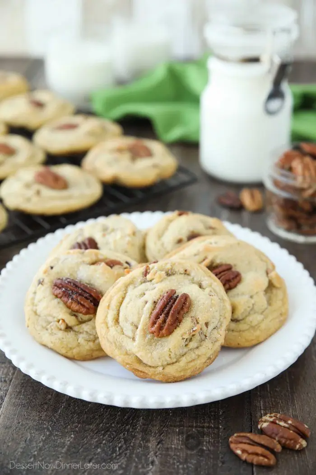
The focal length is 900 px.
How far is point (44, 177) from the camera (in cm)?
74.4
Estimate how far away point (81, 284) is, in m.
0.55
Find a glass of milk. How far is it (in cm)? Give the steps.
Pixel: (77, 67)
Endpoints: (47, 47), (110, 86)
Size in pixels = sqrt((110 - 47)^2 + (86 - 47)^2) = 74 px
Real size: about 7.9 cm
Depth = focal length * real size / size in pixels = 900 * 7.9 / 74 = 96.1 cm
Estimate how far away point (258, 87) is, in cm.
75.4
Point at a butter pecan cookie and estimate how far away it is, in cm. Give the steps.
Pixel: (164, 320)
Endpoints: (99, 336), (230, 304)
Size in pixels = sqrt((230 - 99)^2 + (336 - 304)^2) = 135 px
Real size: about 7.8 cm
Depth = focal length * real size / size in pixels = 900 * 7.8 / 135 = 52.0 cm
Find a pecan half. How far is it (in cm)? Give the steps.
Pixel: (256, 440)
Endpoints: (231, 436), (280, 445)
Size in pixels = sqrt((280 - 231)^2 + (445 - 436)^2) = 50 px
Real size: about 2.8 cm
Depth = focal length * real size / size in pixels = 900 * 2.8 / 50 = 50.4 cm
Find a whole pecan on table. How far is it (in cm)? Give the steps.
Pixel: (285, 430)
Endpoints: (260, 419), (306, 442)
Size in pixels = sqrt((306 - 260)^2 + (442 - 419)^2) = 51 px
Real size: about 2.9 cm
Depth = focal length * real size / size in pixels = 900 * 2.9 / 51 = 51.2 cm
